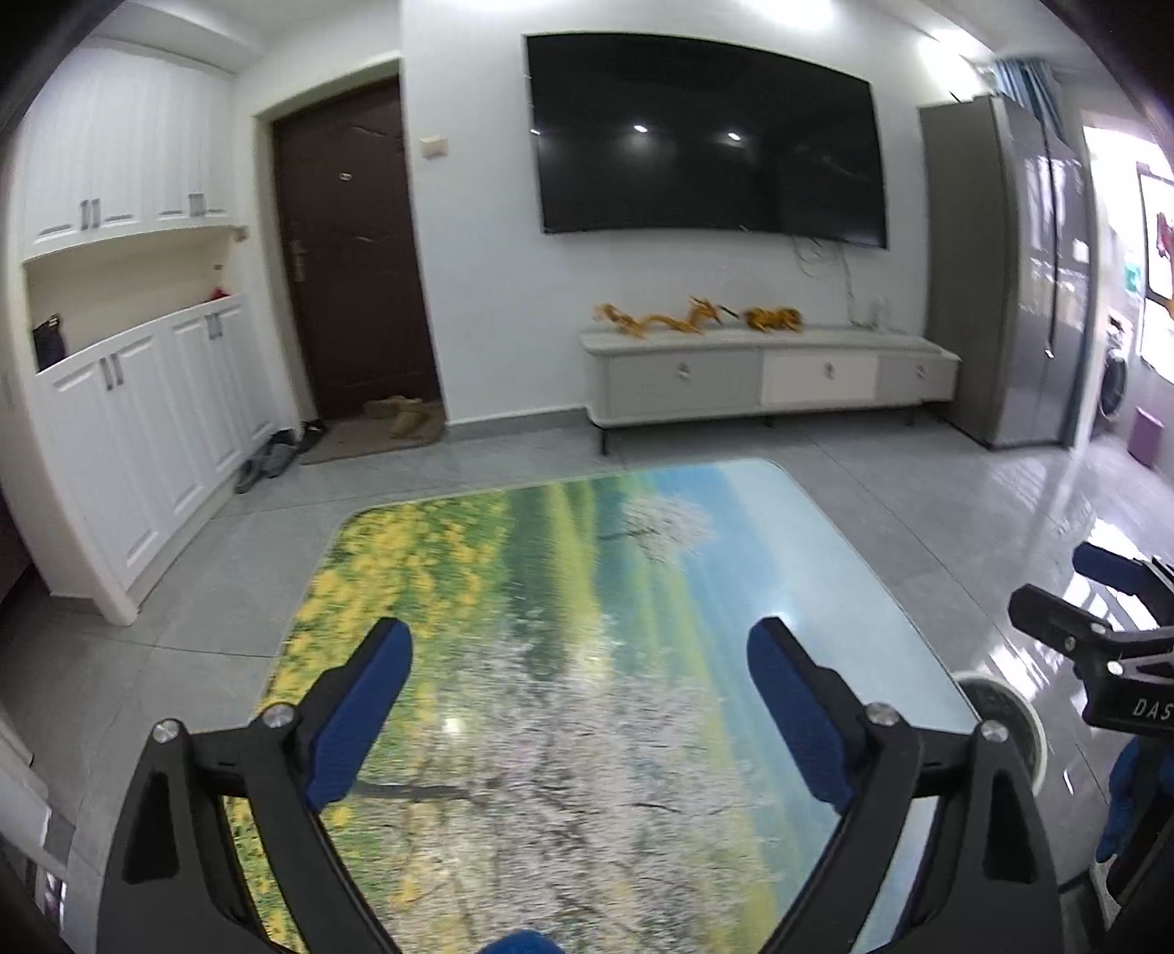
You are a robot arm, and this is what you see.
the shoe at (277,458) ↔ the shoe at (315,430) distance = 12 inches.
